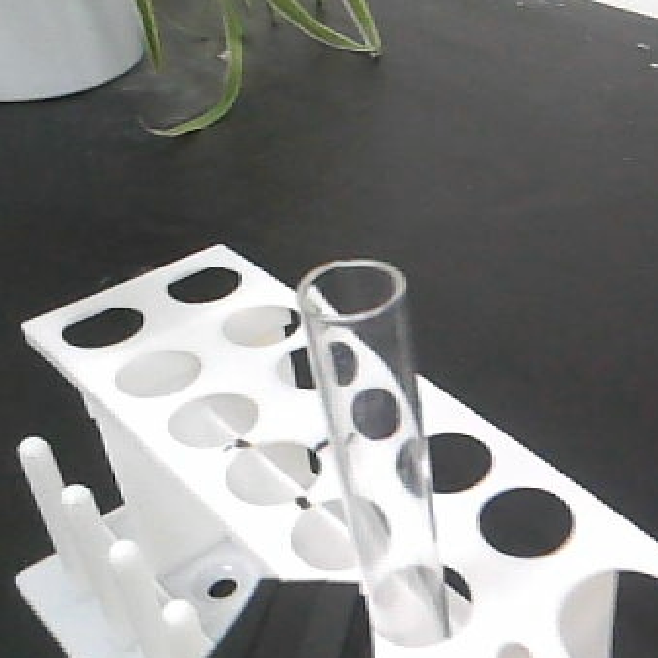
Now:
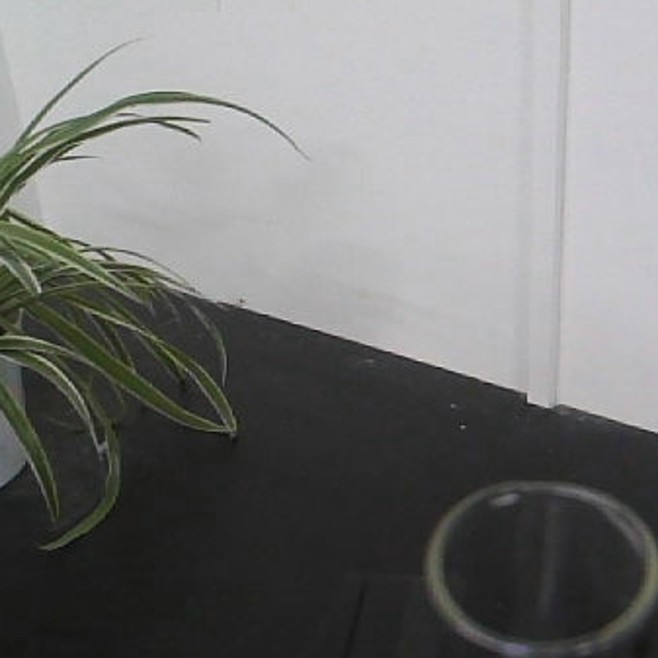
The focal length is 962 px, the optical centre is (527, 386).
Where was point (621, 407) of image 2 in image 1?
out of view
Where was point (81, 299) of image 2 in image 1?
out of view
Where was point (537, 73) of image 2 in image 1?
out of view
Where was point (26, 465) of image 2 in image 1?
[139, 57]
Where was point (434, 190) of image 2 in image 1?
out of view
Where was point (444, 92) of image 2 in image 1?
out of view
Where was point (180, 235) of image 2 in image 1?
out of view
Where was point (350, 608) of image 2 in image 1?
on the gripper
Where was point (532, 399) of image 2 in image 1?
out of view
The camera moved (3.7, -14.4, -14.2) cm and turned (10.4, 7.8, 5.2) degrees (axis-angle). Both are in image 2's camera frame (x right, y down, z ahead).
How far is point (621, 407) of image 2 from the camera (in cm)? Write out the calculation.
In image 1: out of view, so can't triangulate
Depth by eye ≈ 89.8 cm
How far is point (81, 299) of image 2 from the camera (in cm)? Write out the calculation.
In image 1: out of view, so can't triangulate
Depth by eye ≈ 79.1 cm
